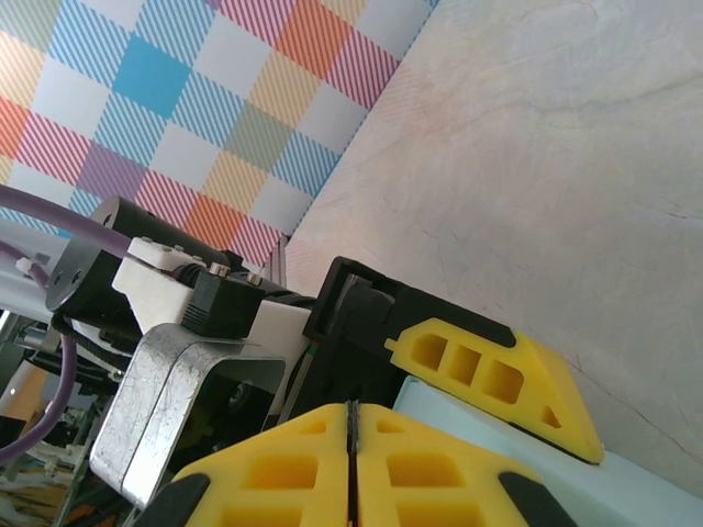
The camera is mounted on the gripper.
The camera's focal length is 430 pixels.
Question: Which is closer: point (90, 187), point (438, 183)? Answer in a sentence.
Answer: Point (438, 183) is in front.

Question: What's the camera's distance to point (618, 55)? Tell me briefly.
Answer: Approximately 258 mm.

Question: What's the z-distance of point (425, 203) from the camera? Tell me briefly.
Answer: Roughly 387 mm from the viewpoint.

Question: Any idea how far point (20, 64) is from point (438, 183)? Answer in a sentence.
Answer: I get 615 mm.

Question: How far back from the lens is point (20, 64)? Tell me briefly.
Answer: 598 mm, roughly.

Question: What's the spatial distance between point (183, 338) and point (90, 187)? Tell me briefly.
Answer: Around 716 mm.

